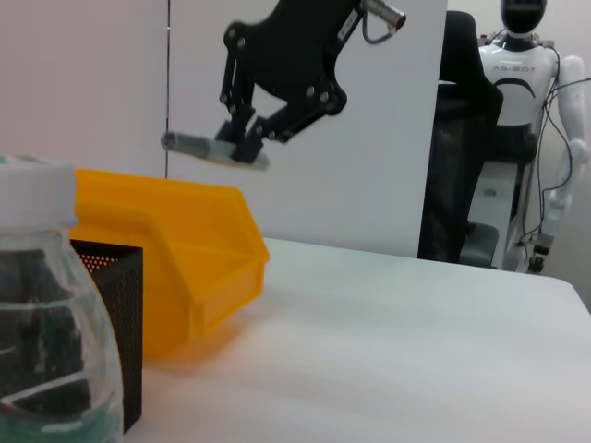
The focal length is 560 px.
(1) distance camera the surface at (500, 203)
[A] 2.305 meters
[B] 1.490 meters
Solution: A
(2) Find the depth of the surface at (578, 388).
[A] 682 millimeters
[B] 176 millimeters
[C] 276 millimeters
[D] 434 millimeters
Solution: D
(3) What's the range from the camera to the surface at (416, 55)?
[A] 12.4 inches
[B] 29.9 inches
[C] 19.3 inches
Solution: B
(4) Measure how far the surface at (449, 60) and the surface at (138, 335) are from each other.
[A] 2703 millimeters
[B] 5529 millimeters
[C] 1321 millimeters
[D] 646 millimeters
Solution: C
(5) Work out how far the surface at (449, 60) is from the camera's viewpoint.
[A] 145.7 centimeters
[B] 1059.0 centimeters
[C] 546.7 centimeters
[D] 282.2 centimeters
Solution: A
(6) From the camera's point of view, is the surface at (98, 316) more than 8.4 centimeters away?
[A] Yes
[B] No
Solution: A
